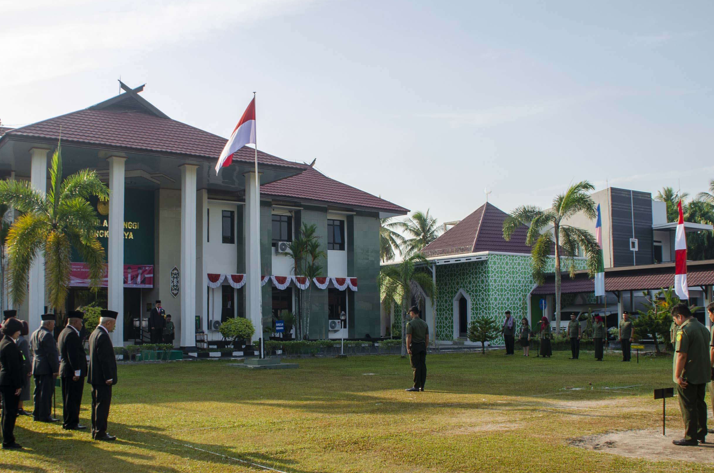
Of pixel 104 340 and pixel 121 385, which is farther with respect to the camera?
pixel 121 385

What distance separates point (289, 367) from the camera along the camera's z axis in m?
20.4

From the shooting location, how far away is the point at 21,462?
22.8ft

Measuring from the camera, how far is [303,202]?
30970 mm

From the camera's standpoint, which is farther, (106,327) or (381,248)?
(381,248)

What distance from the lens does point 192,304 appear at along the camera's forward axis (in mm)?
23917

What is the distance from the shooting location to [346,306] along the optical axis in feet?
107

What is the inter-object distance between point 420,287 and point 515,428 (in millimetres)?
25644

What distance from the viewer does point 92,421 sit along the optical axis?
327 inches

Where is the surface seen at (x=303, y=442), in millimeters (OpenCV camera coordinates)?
(-645, 2479, 8222)

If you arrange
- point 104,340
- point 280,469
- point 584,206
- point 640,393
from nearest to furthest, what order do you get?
point 280,469 < point 104,340 < point 640,393 < point 584,206

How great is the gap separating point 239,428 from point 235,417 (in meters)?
1.04

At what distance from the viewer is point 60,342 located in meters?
9.45

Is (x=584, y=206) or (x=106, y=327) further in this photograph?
(x=584, y=206)

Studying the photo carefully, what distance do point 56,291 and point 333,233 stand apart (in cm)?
1654

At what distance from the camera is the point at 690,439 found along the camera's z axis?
8.21m

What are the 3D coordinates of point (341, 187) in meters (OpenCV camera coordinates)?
(-0.81, -2.44, 34.62)

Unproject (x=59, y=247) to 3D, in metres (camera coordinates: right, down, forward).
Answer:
(-8.00, 0.29, 18.07)

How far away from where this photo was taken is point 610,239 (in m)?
42.7

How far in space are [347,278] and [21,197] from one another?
650 inches

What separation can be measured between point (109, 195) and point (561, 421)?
1799cm

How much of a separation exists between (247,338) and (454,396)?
1296cm

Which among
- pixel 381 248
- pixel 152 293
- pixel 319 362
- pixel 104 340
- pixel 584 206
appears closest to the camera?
pixel 104 340
